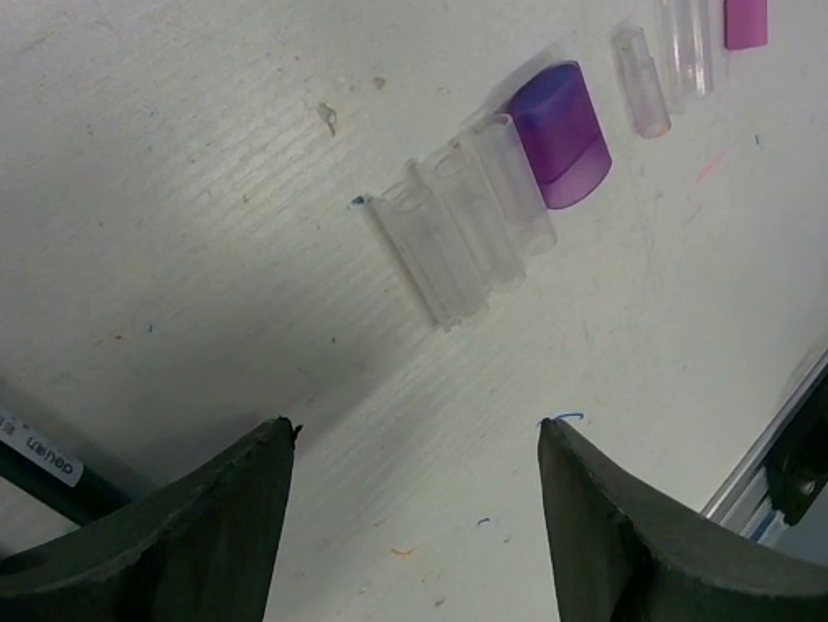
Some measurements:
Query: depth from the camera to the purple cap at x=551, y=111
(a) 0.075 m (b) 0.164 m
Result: (b)
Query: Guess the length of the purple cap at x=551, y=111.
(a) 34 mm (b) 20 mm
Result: (a)
